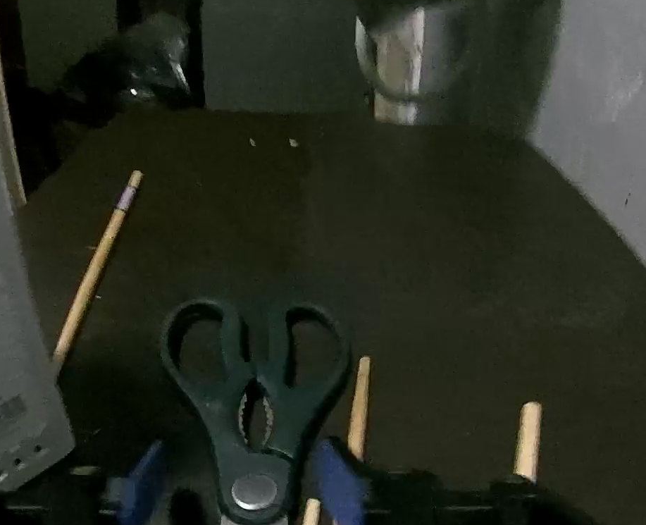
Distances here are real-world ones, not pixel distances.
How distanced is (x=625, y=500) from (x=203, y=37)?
1.19 metres

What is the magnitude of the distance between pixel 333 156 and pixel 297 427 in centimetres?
32.9

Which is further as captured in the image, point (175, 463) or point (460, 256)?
point (460, 256)

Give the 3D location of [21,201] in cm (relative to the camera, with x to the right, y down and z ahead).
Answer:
(-61.2, -14.2, 94.7)

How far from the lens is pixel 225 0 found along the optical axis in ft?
3.53

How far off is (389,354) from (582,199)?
0.32 m

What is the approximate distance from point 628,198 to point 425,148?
21.3cm

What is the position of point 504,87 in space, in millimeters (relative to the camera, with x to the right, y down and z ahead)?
(252, -240, 659)

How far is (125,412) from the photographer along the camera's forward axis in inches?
8.06

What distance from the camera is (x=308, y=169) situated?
44.9 centimetres

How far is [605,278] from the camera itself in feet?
1.10

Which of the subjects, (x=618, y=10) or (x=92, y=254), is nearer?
(x=92, y=254)

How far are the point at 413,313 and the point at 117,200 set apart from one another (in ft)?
0.80

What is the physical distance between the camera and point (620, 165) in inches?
15.97

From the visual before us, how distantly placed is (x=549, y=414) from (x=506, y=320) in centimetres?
7.1

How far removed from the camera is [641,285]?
0.34 m

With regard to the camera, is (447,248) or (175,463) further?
(447,248)

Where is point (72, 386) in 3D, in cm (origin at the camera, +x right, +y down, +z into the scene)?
(-11.4, 5.6, 21.5)

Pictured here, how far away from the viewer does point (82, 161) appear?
0.46 metres

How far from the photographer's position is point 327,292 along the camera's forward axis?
0.958ft

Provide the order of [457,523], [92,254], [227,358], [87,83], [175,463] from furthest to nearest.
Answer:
[87,83] > [92,254] > [227,358] > [175,463] > [457,523]

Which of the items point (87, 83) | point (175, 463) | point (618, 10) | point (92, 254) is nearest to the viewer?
point (175, 463)

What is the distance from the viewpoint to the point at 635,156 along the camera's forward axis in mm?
382
